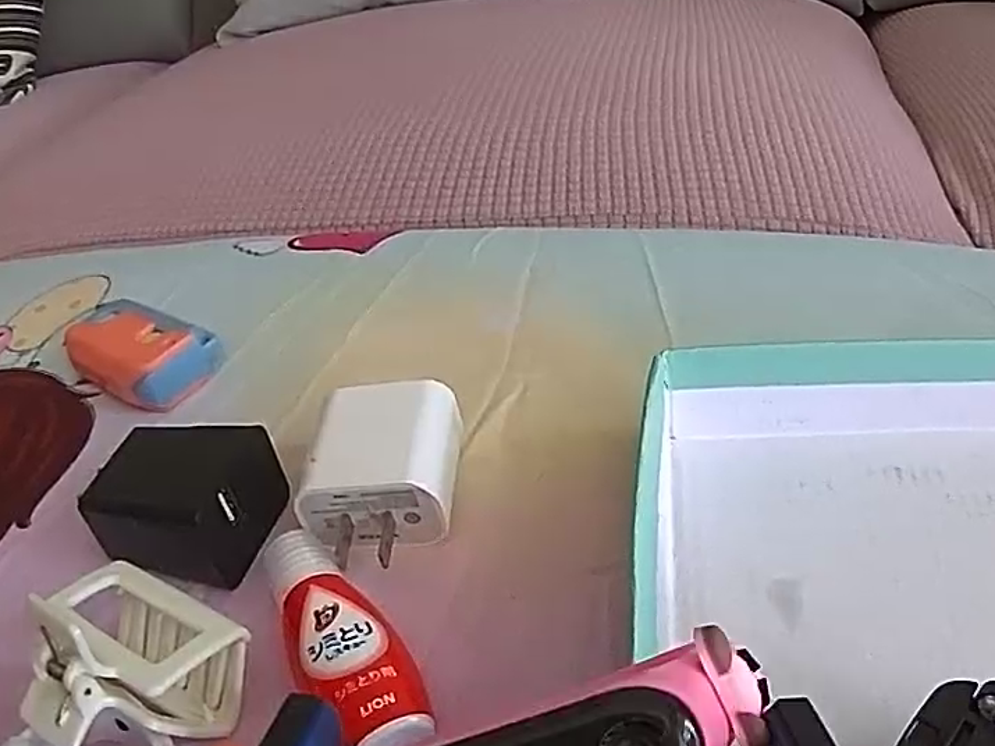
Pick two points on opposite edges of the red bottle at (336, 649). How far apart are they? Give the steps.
True span ≈ 2.7 cm
Edges: (294, 680), (383, 616)
Span in the image = √((383 - 294)² + (680 - 616)²) = 110 px
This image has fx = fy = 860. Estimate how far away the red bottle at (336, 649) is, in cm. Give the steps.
Distance from the camera = focal length · true span / span in the image = 860 · 2.7 / 110 = 21.1 cm
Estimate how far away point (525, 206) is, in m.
0.41
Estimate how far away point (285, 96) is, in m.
0.56
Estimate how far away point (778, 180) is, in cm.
39.8
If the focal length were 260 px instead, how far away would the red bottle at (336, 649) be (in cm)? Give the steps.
Distance from the camera = focal length · true span / span in the image = 260 · 2.7 / 110 = 6.4 cm
